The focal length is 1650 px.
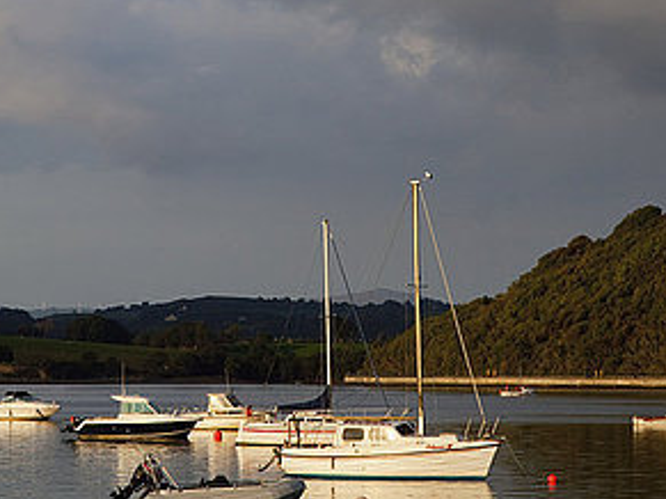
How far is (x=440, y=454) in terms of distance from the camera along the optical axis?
230 feet

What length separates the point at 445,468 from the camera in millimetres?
70515

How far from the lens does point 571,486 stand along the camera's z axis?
73229 millimetres

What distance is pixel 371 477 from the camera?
232ft

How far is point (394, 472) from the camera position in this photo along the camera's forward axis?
7060 centimetres

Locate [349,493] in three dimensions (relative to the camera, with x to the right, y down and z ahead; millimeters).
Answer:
(646, 10069, 68640)

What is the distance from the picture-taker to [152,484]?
58.3 meters

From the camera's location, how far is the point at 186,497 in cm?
5802

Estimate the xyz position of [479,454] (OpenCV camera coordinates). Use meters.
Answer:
(6.18, 8.67, 70.57)

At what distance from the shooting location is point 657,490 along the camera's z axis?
233ft

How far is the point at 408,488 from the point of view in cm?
6933

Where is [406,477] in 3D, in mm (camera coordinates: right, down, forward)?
(3095, 9681, 70758)
